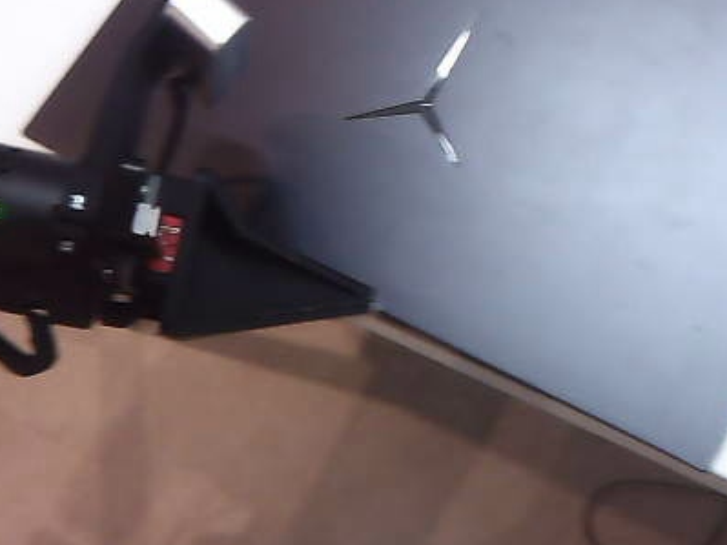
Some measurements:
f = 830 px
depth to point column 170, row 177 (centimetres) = 29.7
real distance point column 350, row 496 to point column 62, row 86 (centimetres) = 78.3
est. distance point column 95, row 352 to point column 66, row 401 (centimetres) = 8.2
